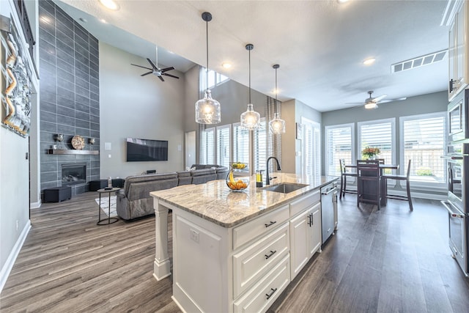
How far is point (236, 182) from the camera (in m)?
1.984
